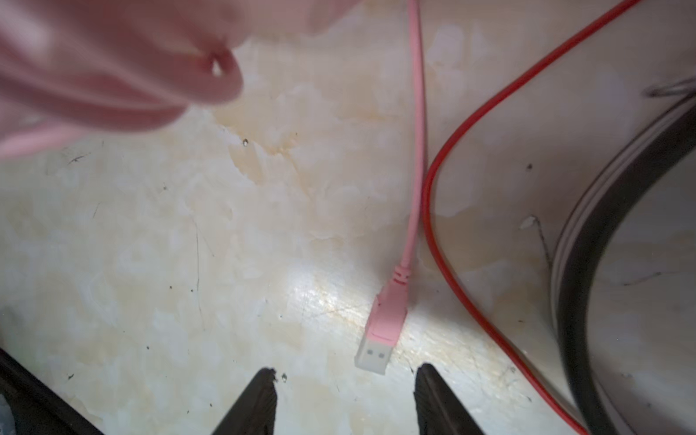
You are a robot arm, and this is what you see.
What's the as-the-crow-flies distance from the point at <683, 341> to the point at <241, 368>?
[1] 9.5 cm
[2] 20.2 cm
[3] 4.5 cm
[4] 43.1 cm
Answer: 2
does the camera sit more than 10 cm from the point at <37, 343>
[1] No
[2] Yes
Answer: 2
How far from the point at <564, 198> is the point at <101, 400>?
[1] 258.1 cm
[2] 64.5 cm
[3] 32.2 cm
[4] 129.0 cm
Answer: 3
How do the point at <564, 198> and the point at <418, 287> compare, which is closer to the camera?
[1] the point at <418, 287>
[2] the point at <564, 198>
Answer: 2
